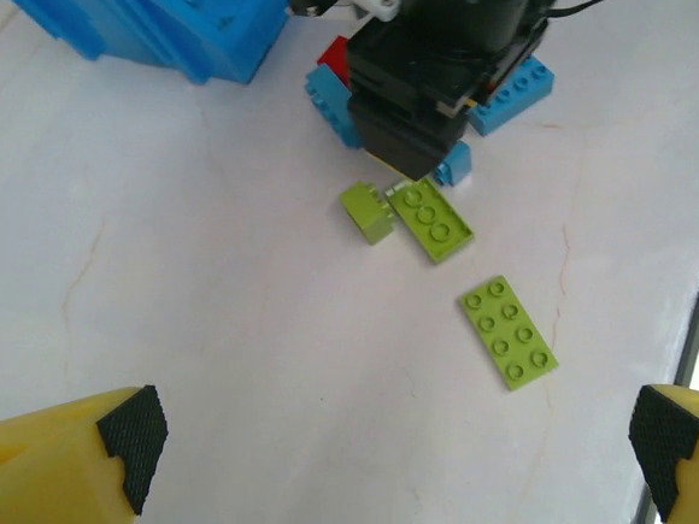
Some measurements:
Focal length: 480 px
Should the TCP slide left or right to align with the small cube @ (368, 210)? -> left
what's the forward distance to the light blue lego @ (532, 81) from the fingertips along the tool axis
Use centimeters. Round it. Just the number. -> 28
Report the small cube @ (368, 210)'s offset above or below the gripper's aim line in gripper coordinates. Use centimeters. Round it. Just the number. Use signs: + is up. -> -5
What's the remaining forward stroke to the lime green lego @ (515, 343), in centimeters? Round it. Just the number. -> 16
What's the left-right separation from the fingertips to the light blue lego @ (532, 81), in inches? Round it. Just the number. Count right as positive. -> +4
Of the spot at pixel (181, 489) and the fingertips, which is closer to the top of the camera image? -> The fingertips.
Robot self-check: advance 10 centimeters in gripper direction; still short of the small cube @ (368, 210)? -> Yes.
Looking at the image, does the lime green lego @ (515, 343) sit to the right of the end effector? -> Yes.
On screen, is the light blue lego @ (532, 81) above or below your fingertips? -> Above.
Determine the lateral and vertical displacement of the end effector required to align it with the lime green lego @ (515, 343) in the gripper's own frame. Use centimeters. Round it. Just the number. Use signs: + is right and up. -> +7, -11
